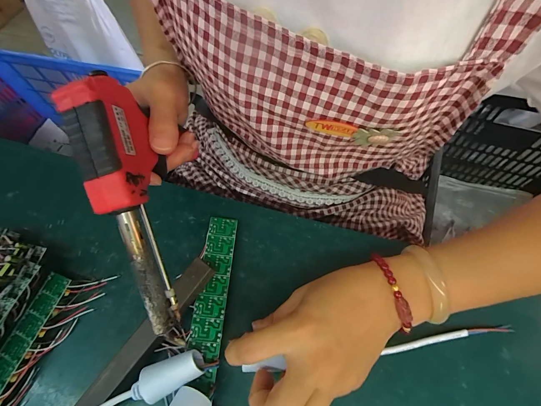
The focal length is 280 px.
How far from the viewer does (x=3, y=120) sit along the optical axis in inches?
39.84

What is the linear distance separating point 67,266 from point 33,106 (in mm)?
1195

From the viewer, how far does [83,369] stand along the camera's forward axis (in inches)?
9.93

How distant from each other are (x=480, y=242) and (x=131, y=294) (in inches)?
12.25

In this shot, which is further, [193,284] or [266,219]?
[266,219]

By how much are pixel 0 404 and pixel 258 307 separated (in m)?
0.228

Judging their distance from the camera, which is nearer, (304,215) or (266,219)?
(266,219)

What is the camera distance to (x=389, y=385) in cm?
23.2

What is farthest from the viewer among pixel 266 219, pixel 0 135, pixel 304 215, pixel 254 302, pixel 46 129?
pixel 46 129

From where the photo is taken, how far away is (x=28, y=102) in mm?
1090

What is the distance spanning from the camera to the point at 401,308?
8.05 inches

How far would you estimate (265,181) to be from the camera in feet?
1.242

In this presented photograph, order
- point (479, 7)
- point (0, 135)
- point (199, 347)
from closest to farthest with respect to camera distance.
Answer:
point (479, 7)
point (199, 347)
point (0, 135)

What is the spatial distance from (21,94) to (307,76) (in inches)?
51.82

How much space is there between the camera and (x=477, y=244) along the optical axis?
218 mm

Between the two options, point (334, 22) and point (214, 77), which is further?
point (214, 77)

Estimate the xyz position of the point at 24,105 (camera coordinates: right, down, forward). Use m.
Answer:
(-0.959, -0.380, 1.096)

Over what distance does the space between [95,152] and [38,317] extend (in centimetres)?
19.6

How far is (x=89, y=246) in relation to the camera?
30.0cm

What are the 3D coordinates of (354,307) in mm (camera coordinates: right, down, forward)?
(59, 75, 200)

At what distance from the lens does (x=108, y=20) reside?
789 mm

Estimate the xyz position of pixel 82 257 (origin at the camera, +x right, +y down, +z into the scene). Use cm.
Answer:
(-19.6, 5.7, 29.3)

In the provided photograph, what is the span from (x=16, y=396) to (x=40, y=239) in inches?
5.70
